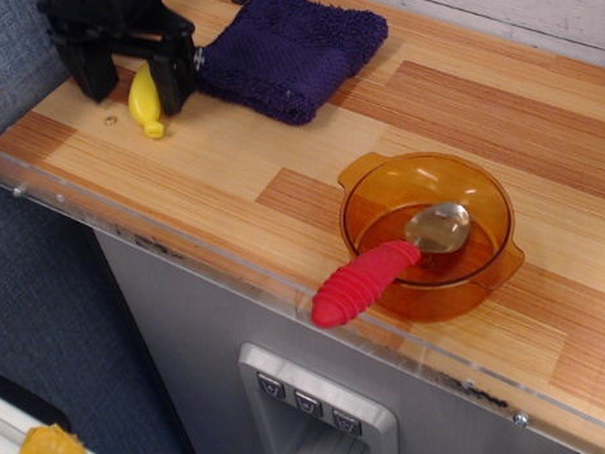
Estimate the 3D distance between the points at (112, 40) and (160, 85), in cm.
4.0
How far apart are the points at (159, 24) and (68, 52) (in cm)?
6.7
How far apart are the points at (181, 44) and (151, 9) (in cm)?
2.7
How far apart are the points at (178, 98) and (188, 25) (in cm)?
5.1
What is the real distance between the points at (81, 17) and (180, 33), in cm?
6.4
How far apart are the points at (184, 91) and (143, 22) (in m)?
0.06
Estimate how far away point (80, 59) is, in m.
0.48
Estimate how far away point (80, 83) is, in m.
0.50
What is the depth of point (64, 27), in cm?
47.7
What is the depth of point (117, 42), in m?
0.47
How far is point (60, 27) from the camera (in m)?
0.48
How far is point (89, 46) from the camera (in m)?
0.48
